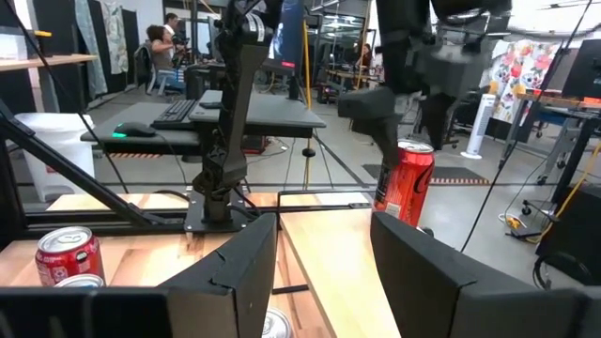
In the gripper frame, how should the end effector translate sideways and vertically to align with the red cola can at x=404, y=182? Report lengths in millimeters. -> right by 123 millimeters, down by 94 millimeters
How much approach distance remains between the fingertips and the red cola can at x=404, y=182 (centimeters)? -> 25.9 centimeters
